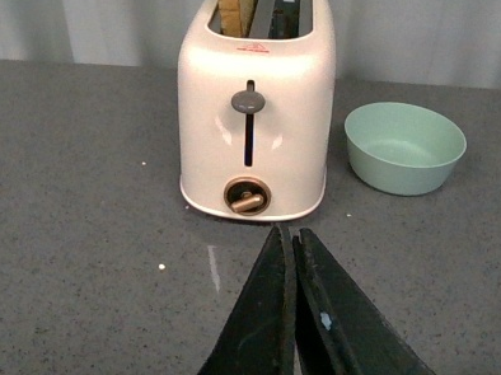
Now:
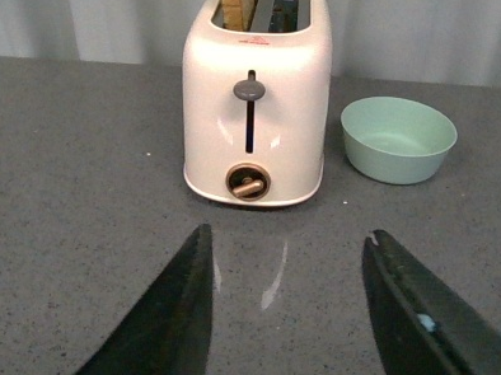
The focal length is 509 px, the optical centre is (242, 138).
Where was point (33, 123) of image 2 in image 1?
[24, 131]
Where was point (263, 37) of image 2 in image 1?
[263, 44]
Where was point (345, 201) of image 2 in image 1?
[348, 214]
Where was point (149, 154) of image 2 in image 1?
[144, 163]
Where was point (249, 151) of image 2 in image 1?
[248, 165]
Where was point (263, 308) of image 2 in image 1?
hidden
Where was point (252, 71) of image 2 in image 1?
[251, 82]
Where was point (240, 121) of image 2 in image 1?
[239, 133]
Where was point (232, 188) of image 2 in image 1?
[230, 203]
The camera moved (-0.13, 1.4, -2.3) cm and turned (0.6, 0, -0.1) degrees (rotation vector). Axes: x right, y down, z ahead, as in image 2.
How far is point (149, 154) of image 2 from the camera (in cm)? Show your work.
In image 1: (144, 163)
Lens distortion: small
Corrected for the turn = (144, 163) rotated by (-0.6, 0, 0.1) degrees = (144, 168)
Parallax in y = 168 - 154 = 14 px
Pixels from centre = 168 - 138 = 30 px
Depth = (focal length * move down - pixels from centre * move ahead) / parallax = (509 * 1.4 - 30 * (-2.3)) / 14 = (712.6 - (-69)) / 14 = 781.6 / 14 = 55.8 cm
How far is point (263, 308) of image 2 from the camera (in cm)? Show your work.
In image 1: hidden, so can't triangulate
Depth by eye: about 38.0 cm
